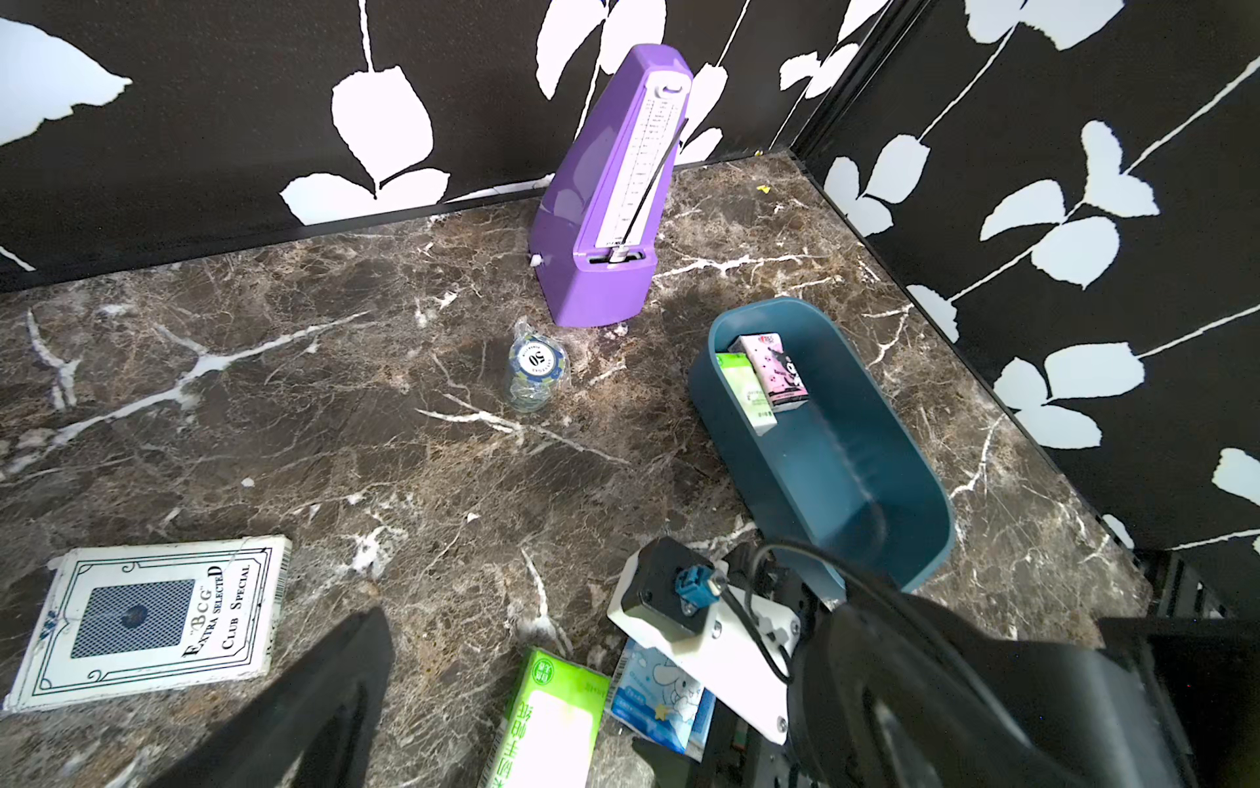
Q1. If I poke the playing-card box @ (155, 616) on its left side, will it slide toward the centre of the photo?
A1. yes

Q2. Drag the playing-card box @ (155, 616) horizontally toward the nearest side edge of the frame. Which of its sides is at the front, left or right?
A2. left

